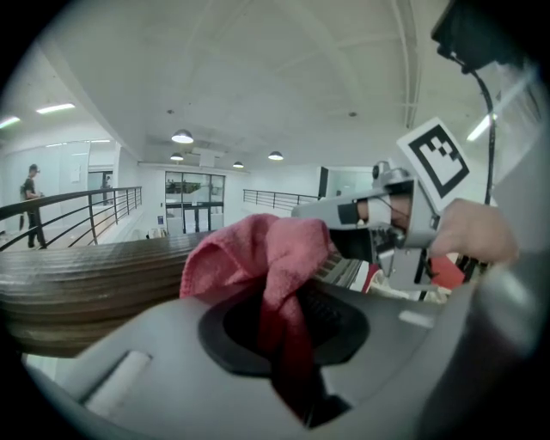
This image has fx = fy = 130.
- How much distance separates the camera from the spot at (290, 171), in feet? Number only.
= 18.8
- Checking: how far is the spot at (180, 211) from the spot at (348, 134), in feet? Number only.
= 27.9
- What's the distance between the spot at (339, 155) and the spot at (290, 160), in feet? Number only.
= 6.8
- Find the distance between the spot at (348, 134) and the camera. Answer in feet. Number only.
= 12.0
